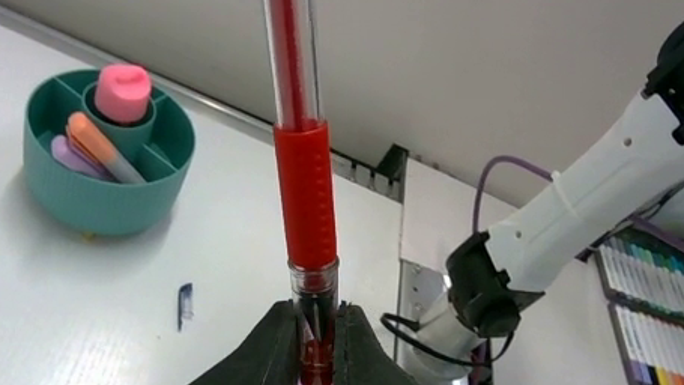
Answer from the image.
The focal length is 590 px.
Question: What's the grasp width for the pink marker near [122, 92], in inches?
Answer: roughly 1.7 in

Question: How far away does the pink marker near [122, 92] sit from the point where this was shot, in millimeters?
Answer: roughly 486 mm

